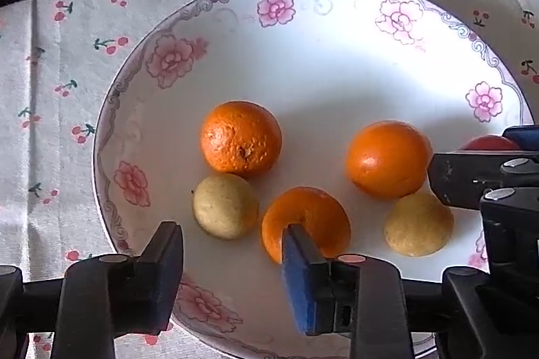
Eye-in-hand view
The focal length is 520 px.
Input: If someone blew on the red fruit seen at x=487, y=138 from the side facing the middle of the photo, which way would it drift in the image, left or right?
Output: right
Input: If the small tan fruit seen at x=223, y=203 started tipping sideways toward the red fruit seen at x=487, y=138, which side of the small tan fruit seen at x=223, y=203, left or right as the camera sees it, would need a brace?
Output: right
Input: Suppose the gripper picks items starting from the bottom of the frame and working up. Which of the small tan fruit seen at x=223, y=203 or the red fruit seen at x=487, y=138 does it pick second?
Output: the red fruit
